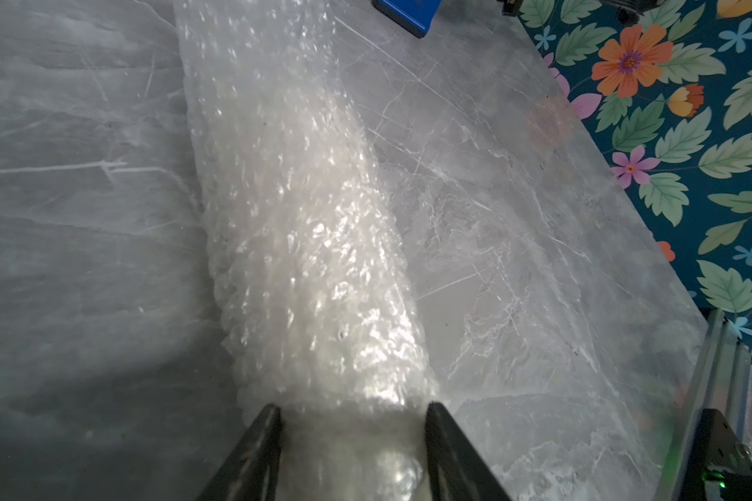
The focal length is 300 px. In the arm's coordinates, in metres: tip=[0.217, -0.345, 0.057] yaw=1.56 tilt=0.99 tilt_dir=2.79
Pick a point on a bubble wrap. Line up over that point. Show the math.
Bubble wrap: pixel (326, 343)
Where the gripper would land: (360, 417)
Offset right in the picture ≈ -0.014 m
Offset up in the picture ≈ 0.021 m
Picture right, in the arm's axes = (cos(yaw), sin(yaw)) = (cos(1.56), sin(1.56)) = (0.011, 1.000)
Picture up, in the arm's axes = (-sin(yaw), cos(yaw)) = (-1.000, 0.011)
Move = offset right · picture right + offset up · picture up = -0.014 · (0.011, 1.000) + 0.021 · (-1.000, 0.011) = (-0.021, -0.014) m
Target = tip + move = (0.217, -0.345) + (-0.021, -0.014) = (0.196, -0.359) m
Distance to move = √((-0.021)² + (-0.014)²) = 0.025 m
Lined up to begin with (within 0.02 m)? 0.025 ≥ 0.02, so no
